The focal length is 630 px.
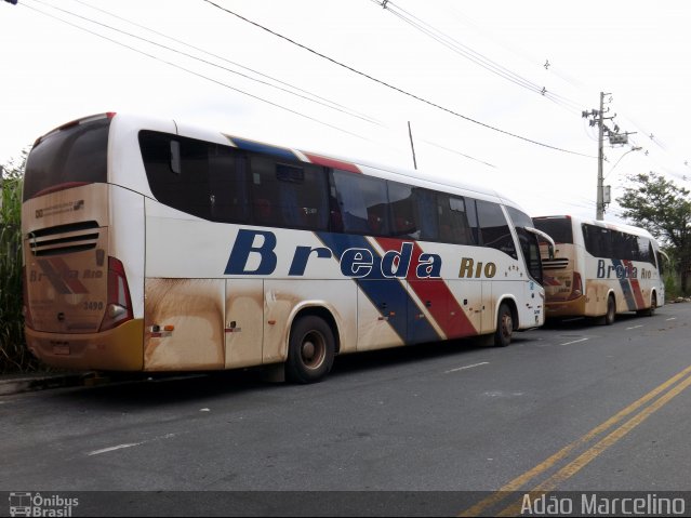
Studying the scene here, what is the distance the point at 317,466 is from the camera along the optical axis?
5141mm

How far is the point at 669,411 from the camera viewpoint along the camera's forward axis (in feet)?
23.7

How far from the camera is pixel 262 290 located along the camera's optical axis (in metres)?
8.49

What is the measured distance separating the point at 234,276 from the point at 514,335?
37.1ft

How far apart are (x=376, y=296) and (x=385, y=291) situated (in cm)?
27

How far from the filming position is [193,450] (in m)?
5.64

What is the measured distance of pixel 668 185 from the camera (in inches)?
1650

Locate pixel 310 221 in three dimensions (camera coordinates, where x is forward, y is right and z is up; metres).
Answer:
(9.32, -0.51, 0.56)

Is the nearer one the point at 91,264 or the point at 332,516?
the point at 332,516

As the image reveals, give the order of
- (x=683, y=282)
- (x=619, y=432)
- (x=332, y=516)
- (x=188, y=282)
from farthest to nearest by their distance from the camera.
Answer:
(x=683, y=282) > (x=188, y=282) > (x=619, y=432) > (x=332, y=516)

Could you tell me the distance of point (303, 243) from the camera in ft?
30.0

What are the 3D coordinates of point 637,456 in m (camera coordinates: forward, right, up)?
(5.44, 2.50, -1.70)

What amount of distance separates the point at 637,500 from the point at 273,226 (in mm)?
5651

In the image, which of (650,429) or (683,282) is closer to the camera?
(650,429)

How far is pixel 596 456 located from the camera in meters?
5.42

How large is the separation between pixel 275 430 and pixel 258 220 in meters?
3.13

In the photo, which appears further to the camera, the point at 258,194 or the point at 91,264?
the point at 258,194

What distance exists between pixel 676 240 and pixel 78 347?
141 ft

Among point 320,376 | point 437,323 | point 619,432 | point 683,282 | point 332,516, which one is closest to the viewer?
point 332,516

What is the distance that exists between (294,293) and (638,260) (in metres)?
18.6

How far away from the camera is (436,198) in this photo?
40.0 feet

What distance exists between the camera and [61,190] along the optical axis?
7.63 m

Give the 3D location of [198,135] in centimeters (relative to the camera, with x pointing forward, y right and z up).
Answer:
(784, -182, 152)
